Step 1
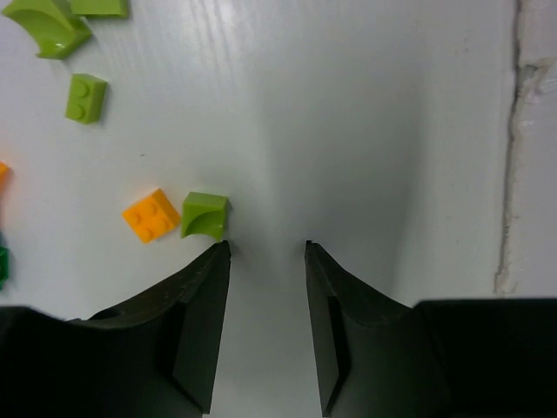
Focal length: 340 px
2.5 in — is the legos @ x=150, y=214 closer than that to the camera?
no

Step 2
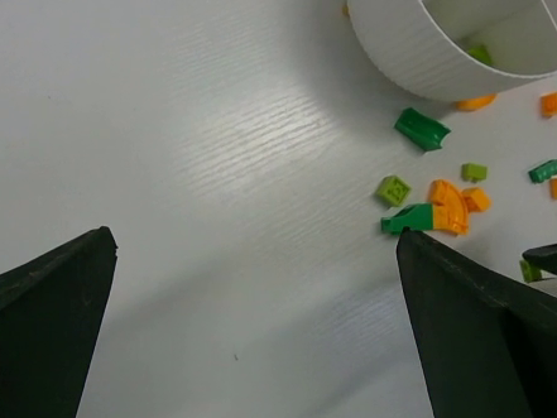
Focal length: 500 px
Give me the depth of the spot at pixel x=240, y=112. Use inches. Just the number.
12.6

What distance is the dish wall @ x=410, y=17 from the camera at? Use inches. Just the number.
10.3

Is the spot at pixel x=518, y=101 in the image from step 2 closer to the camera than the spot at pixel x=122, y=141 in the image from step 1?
no

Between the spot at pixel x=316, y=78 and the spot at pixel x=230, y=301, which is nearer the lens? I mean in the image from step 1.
spot at pixel x=316, y=78

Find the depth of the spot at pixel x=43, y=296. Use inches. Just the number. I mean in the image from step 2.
4.2

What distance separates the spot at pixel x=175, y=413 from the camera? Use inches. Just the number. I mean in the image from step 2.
12.1

